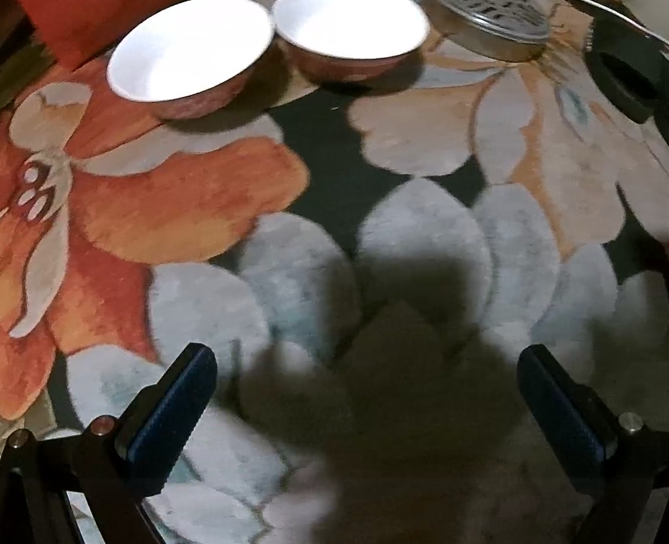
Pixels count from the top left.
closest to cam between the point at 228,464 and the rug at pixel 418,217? the point at 228,464
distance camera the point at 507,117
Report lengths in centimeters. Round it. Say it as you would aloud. twenty-five centimetres
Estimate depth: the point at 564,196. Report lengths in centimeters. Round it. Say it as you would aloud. twenty-three centimetres
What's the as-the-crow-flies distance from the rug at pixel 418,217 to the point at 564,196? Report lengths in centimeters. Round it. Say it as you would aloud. twelve centimetres
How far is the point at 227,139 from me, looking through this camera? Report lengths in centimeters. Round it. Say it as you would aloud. twenty-two centimetres
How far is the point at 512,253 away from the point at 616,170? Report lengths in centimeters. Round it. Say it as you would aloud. sixteen centimetres
